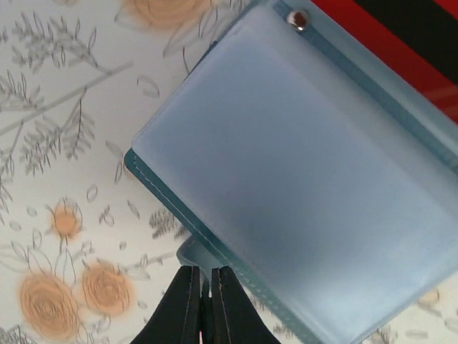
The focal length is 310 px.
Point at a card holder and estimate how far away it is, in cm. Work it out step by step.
Position in the image: (320, 178)
Edge pixels: (186, 79), (431, 288)
Span in the image = sqrt((431 - 186)^2 + (288 - 79)^2) = 322 px
Actual span ≈ 9.7 cm
Depth = focal length * actual span / span in the image = 310 * 9.7 / 322 = 9.3 cm
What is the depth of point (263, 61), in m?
0.09
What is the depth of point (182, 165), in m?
0.10
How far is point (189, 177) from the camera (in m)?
0.10
